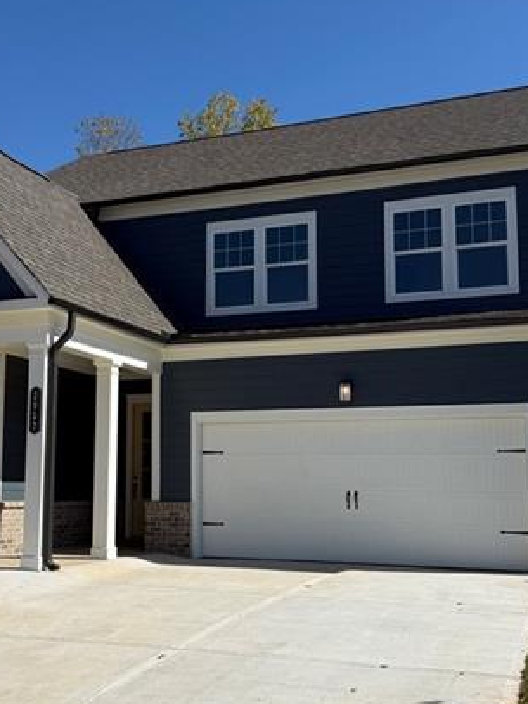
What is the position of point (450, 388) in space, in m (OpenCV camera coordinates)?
(2.90, 0.57, 15.05)

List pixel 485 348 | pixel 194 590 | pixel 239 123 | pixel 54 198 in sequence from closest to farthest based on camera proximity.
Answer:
pixel 194 590
pixel 485 348
pixel 54 198
pixel 239 123

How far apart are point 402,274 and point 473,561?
4.96 meters

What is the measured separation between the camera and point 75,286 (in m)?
14.1

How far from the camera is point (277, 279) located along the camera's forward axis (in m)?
17.2

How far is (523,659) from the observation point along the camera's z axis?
8387 millimetres

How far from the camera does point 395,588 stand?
40.3 ft

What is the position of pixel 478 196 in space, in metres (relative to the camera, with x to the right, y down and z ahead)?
(3.57, -2.61, 16.21)

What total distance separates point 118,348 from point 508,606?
7061 mm

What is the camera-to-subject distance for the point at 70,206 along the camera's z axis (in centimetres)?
1814

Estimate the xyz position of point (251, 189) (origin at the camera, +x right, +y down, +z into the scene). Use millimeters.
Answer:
(-239, -3004, 17459)

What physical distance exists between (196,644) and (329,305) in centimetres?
889

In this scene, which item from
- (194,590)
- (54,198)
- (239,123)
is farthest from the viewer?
(239,123)

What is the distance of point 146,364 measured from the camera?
15957 millimetres

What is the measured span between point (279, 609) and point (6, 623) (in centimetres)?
301

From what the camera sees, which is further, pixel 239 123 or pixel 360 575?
pixel 239 123

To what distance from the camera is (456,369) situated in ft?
49.5

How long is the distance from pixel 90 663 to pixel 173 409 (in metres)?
8.57

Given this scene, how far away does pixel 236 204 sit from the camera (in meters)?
17.6

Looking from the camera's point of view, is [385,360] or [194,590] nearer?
[194,590]

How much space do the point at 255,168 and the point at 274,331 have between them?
3.82 metres

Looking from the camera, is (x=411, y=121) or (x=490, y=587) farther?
(x=411, y=121)

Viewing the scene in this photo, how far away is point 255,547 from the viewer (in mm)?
15826
